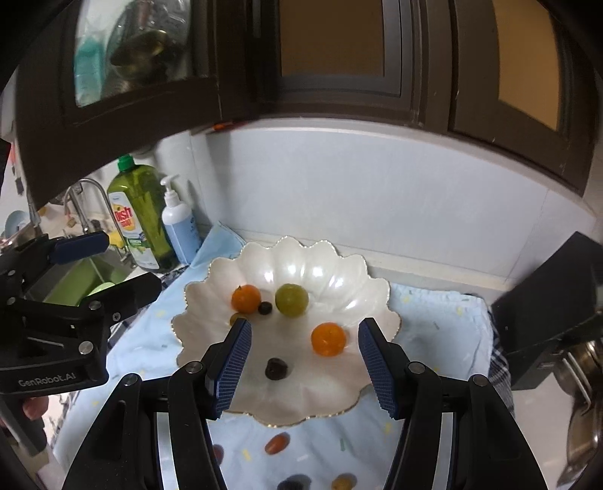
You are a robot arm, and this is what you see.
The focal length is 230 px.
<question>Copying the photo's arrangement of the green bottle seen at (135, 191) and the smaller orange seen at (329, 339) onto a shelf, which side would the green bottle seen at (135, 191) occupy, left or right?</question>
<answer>left</answer>
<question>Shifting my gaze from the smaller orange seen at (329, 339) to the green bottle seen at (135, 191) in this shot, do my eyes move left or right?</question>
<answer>left</answer>
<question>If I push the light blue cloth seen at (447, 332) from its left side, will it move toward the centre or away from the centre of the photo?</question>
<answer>away from the centre</answer>
